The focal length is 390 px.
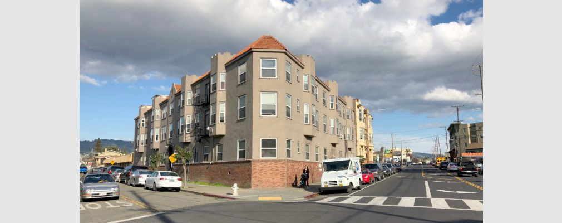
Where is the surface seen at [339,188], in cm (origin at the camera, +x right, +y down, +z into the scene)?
(340, 443, 2231)

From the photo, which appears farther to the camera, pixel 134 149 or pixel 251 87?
pixel 134 149

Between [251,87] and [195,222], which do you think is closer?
[195,222]

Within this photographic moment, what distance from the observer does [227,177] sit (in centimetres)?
2884

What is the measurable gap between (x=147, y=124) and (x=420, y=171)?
43.1 m

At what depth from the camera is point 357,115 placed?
211 feet

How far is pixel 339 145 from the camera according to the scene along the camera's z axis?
46938 mm

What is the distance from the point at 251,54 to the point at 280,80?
292 cm

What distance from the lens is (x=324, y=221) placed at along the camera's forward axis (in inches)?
438

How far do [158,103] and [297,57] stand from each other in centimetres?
2441

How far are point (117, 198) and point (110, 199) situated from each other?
604 mm

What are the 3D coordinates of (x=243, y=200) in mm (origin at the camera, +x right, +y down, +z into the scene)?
(-1838, 4436, 19141)

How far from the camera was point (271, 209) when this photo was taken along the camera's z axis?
47.0 feet

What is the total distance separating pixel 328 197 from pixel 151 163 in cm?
2999

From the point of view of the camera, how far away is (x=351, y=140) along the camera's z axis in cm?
5556

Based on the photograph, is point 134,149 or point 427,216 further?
point 134,149

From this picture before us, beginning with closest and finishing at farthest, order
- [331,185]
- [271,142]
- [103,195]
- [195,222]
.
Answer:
[195,222] → [103,195] → [331,185] → [271,142]

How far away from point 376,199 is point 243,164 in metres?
12.0

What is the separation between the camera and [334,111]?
43438 millimetres

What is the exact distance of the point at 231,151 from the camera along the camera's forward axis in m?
29.1

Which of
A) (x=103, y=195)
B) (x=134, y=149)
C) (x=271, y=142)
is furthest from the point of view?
(x=134, y=149)

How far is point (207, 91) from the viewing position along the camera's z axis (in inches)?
1362

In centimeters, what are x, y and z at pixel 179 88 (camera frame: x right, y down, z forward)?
(-1154, -262, 4378)
